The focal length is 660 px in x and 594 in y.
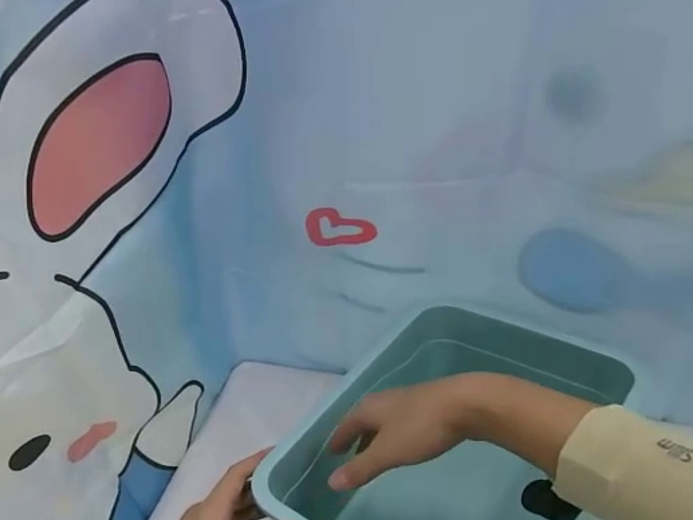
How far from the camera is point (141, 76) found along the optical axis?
0.53m

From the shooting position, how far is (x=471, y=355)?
692mm

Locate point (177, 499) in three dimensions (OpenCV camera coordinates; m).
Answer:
(-0.189, 0.299, 0.700)

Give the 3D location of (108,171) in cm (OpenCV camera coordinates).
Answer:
(-19.0, -7.8, 51.7)

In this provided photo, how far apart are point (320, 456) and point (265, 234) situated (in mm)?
260

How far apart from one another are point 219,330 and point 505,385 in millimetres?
453

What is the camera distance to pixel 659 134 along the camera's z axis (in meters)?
0.54

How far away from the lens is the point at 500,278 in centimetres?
67.6

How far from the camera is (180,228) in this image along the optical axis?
652 mm

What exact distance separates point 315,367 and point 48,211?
517 mm

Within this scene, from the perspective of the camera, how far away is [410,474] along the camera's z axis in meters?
0.72

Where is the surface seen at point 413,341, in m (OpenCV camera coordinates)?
(0.069, 0.094, 0.687)

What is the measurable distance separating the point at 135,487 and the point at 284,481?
204 millimetres

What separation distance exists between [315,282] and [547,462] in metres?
0.38

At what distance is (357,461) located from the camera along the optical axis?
480mm

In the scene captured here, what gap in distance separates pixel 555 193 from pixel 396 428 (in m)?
0.28

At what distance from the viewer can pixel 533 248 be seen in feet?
2.11

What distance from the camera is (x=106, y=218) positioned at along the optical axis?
52.7 cm
